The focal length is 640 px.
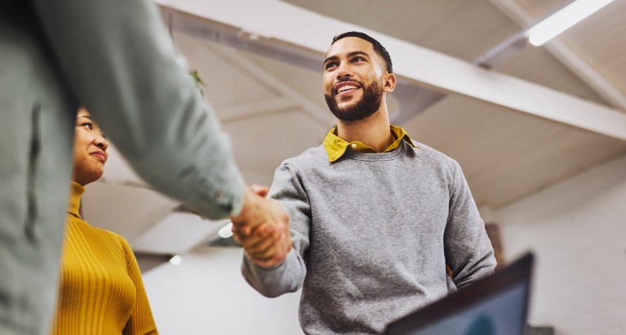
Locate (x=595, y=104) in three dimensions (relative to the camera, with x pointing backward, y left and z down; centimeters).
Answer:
(-536, -238, -53)

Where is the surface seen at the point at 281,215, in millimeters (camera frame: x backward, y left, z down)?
(-902, 45, 68)

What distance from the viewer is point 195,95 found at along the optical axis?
0.61 metres

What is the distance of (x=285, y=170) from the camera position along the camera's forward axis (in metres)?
1.47

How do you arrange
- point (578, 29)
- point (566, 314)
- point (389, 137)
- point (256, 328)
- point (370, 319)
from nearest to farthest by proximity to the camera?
point (370, 319) < point (389, 137) < point (578, 29) < point (566, 314) < point (256, 328)

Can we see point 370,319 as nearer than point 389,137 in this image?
Yes

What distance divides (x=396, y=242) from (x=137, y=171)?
0.88m

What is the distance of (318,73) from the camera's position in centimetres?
596

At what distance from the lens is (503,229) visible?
683 centimetres

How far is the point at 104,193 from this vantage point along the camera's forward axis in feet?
19.5

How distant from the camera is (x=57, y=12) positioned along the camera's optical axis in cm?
52

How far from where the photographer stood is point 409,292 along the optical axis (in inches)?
52.3

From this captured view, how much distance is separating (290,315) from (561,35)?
15.2ft

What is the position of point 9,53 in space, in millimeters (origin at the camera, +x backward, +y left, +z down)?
(-507, 242, -91)

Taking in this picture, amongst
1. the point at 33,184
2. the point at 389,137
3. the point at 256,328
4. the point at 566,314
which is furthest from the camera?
the point at 256,328

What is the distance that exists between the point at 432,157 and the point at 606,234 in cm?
492

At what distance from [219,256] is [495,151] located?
138 inches

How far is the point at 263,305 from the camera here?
304 inches

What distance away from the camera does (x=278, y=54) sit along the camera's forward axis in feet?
15.6

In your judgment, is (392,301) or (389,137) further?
(389,137)

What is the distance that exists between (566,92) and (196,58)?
3.34 m

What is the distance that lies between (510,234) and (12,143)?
6.70 m

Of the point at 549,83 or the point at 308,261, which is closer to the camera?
the point at 308,261
